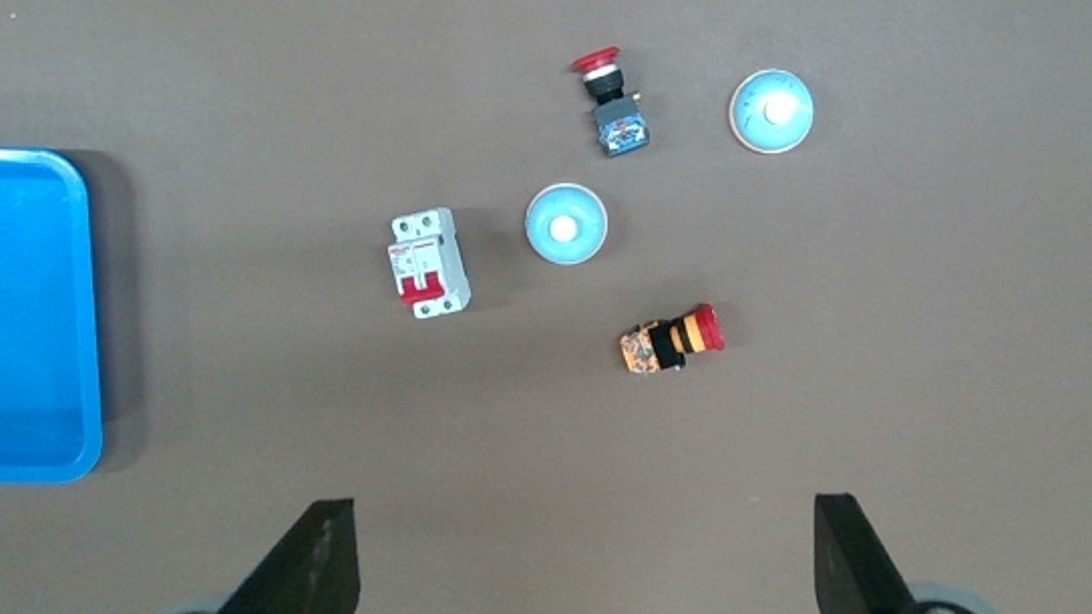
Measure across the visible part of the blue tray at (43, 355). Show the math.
Real span ~ 25.9 cm
Edges: (45, 151), (45, 482)
Span in the image = 482 - 151 = 331 px
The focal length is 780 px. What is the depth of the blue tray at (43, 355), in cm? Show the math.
Depth = focal length * real span / span in the image = 780 * 25.9 / 331 = 61.0 cm
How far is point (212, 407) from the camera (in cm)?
63.4
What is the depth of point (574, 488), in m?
0.645
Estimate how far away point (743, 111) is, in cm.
58.4
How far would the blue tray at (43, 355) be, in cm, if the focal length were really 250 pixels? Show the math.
Depth = focal length * real span / span in the image = 250 * 25.9 / 331 = 19.6 cm
